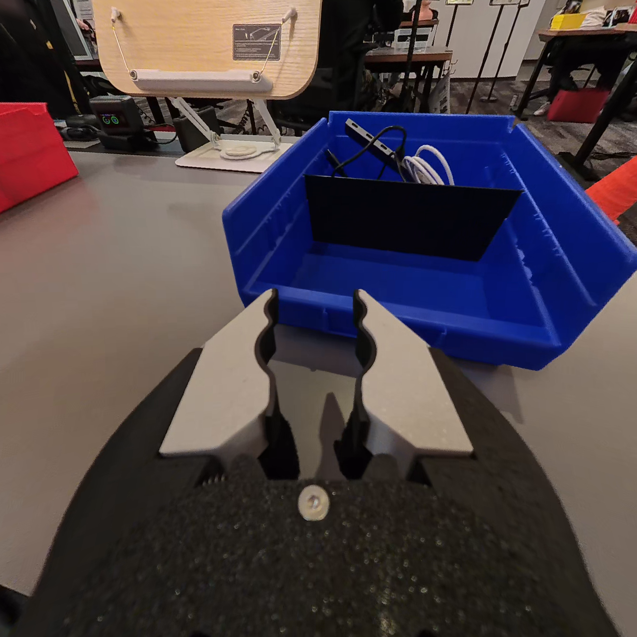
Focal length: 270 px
**Calculate the distance from the spot at pixel (87, 242) to the spot at pixel (453, 48).
A. 3413 millimeters
B. 6692 millimeters**
B

**Calculate the distance from the spot at pixel (152, 35) to the spot at pixel (498, 209).
A. 534 millimeters
B. 1118 millimeters**
A

**Calculate the distance from the spot at pixel (162, 355) to the spot at pixel (471, 296).
A. 471 millimeters
B. 277 millimeters**
B

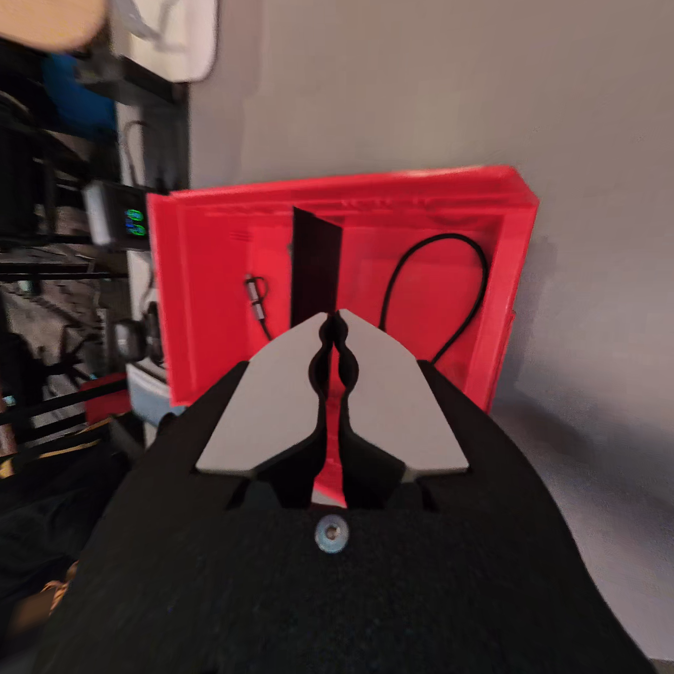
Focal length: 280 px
**Calculate the distance from the spot at pixel (571, 500) to the spot at pixel (506, 73).
A. 188 millimeters
B. 69 millimeters
C. 311 millimeters
D. 114 millimeters**
C

**Calculate the distance from the spot at pixel (40, 549) to the spot at pixel (587, 405).
A. 1090 millimeters
B. 583 millimeters
C. 312 millimeters**
A

**Calculate the distance from the spot at pixel (639, 319) to the spot at pixel (298, 462).
A. 233 millimeters
B. 510 millimeters
C. 106 millimeters**
A

